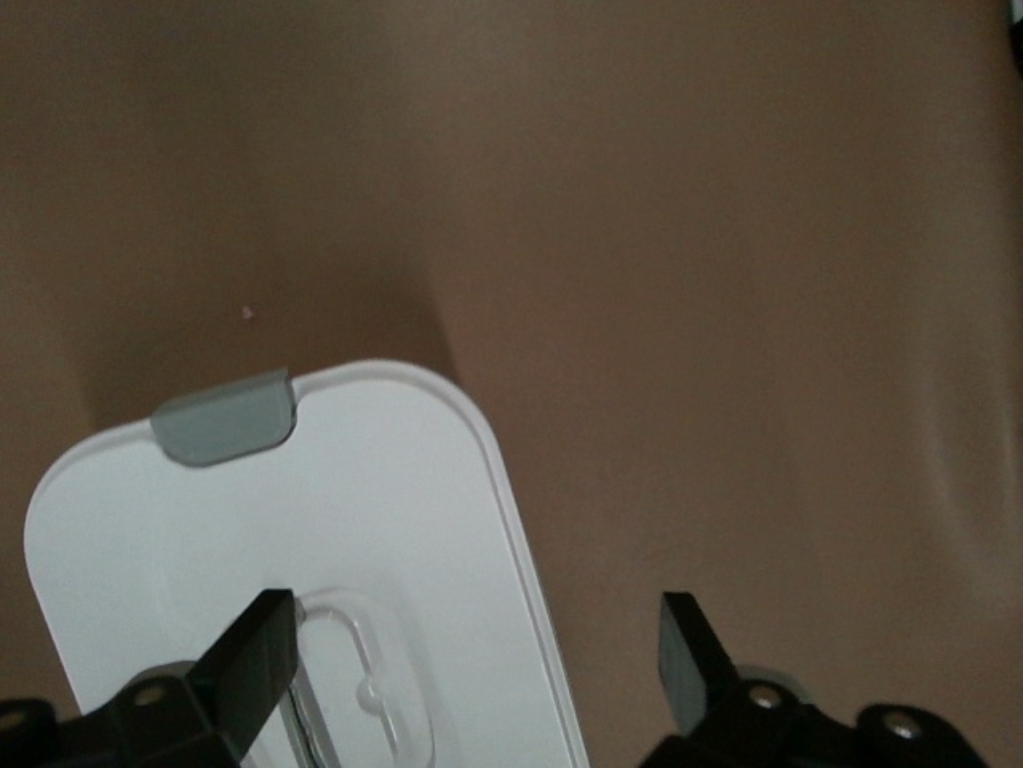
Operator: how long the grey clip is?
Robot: 2.6 inches.
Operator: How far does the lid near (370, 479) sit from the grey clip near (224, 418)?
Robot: 2.8 inches.
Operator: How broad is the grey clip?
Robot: 1.4 inches.
